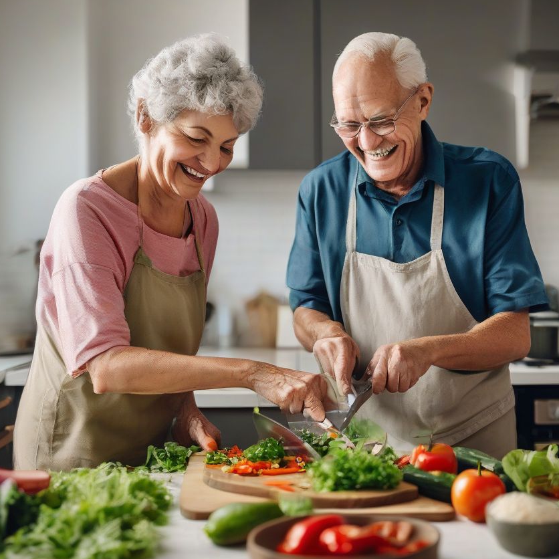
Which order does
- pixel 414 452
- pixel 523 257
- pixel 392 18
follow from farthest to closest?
pixel 392 18, pixel 523 257, pixel 414 452

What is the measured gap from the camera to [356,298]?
2103 mm

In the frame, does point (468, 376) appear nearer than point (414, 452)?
No

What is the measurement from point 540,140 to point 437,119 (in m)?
0.80

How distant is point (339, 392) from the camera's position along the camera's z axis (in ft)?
5.55

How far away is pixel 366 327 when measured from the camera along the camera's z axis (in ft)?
6.94

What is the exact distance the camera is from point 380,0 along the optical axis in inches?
137

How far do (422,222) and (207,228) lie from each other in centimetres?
60

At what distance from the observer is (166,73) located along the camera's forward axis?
1.74 meters

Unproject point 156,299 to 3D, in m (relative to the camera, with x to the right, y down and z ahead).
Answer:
(-0.31, 0.05, 1.88)

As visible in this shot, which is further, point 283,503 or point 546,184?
point 546,184

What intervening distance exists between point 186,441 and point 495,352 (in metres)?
0.83

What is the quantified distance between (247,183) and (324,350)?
221 centimetres

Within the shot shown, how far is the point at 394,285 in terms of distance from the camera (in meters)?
2.06

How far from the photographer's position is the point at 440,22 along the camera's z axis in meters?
3.47

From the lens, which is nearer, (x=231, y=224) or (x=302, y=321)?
(x=302, y=321)

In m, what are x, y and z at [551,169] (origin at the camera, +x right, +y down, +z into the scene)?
(1.45, -0.59, 3.94)

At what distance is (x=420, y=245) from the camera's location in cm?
205

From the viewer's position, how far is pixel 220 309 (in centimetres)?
389

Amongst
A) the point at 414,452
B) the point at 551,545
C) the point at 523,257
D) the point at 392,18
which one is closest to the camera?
the point at 551,545

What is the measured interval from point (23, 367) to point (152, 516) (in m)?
2.10

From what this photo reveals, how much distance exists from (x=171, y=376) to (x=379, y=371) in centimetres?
47

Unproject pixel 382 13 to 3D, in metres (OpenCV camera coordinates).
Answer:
(0.48, -1.24, 3.47)
